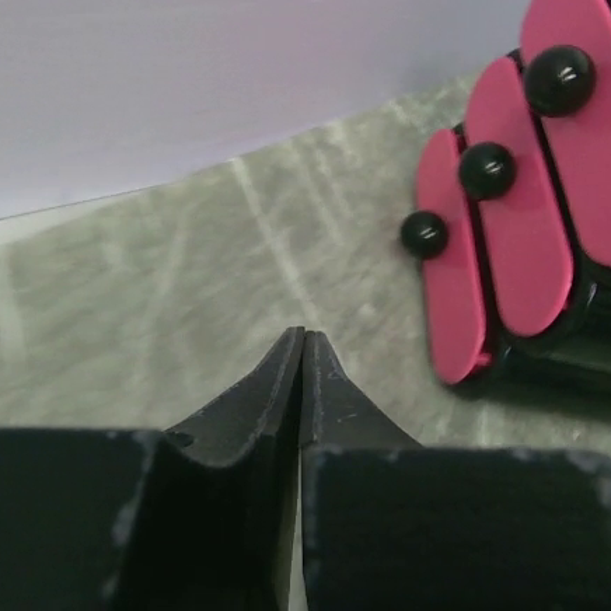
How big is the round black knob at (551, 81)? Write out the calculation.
True span ≈ 2.9 cm
Endpoints: (523, 81), (594, 81)
Span in pixels = 594 - 523 = 71 px
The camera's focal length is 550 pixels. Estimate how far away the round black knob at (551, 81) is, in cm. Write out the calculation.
Distance = focal length × true span / span in pixels = 550 × 2.9 / 71 = 22.5 cm
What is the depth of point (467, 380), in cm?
28.8
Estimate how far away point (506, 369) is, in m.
0.273
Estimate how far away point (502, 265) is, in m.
0.275
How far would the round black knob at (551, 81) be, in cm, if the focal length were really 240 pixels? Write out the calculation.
Distance = focal length × true span / span in pixels = 240 × 2.9 / 71 = 9.8 cm
